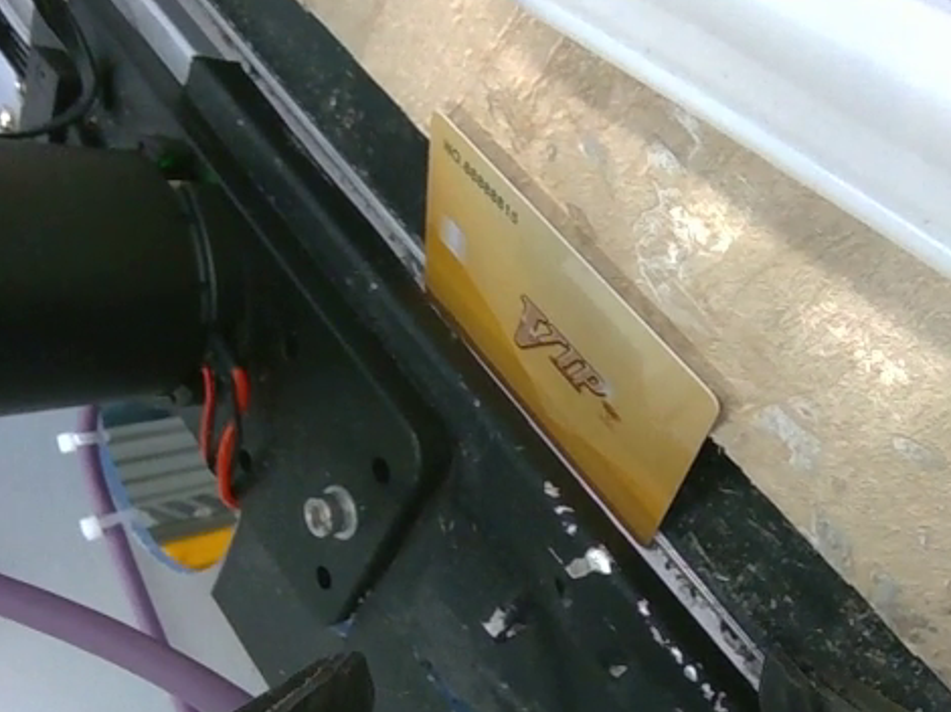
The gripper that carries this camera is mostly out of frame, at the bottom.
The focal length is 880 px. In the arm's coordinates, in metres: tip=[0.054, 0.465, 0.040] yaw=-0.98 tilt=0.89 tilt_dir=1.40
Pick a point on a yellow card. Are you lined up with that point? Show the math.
Yellow card: pixel (608, 389)
Where the gripper would land if lowered vertically: (664, 649)
Error right in the image ≈ -0.015 m
Error up in the image ≈ 0.049 m
Image right, in the arm's axes = (cos(yaw), sin(yaw)) = (cos(-0.98), sin(-0.98)) = (0.557, -0.830)
Image up, in the arm's axes = (-sin(yaw), cos(yaw)) = (0.830, 0.557)
Move = error right × image right + error up × image up = -0.015 × (0.557, -0.830) + 0.049 × (0.830, 0.557) = (0.032, 0.040) m
New position = tip + move = (0.054, 0.465) + (0.032, 0.040) = (0.086, 0.505) m
Length of the move = √(0.032² + 0.040²) = 0.051 m
Lined up (within 0.02 m)? 0.051 ≥ 0.02, so no
